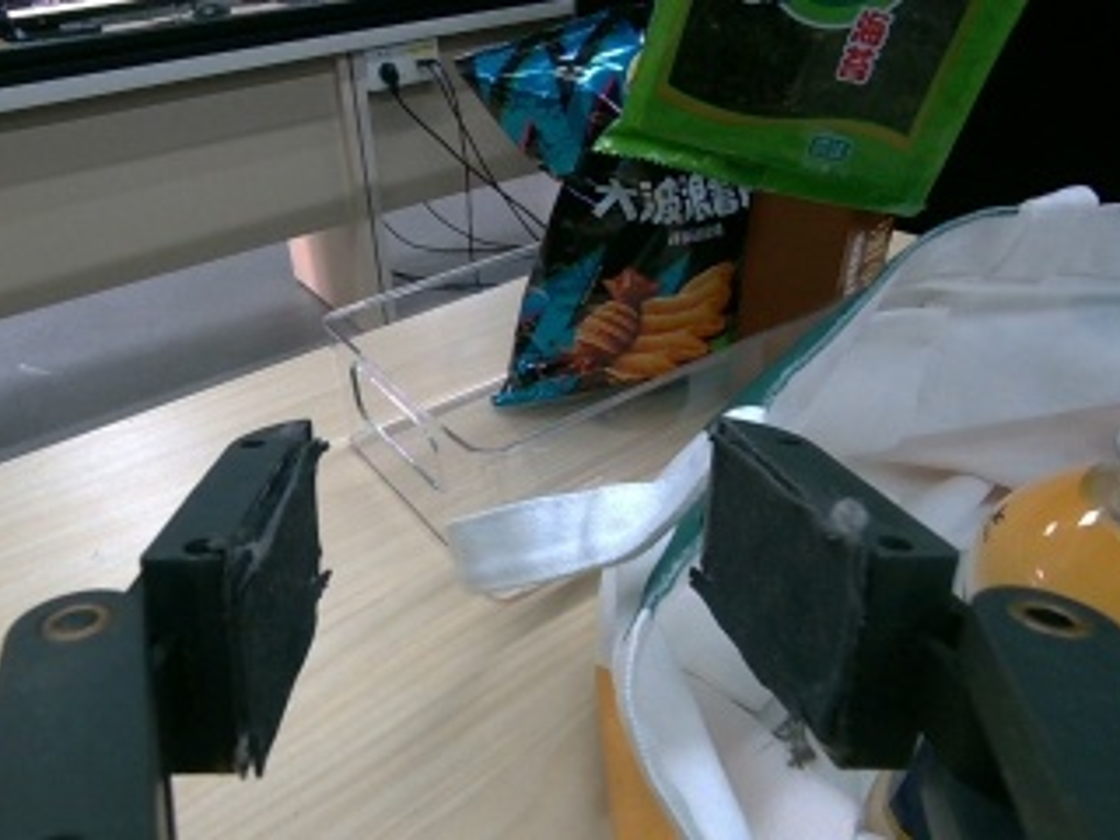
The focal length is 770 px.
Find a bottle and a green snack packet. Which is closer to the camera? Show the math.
Bottle: pixel (1090, 533), depth ~ 14.8 cm
Green snack packet: pixel (803, 96), depth ~ 26.9 cm
Compare the depths: 14.8 < 26.9
Closer to the camera: bottle
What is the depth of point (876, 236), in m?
0.35
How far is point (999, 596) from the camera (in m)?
0.07
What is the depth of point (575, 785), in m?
0.25
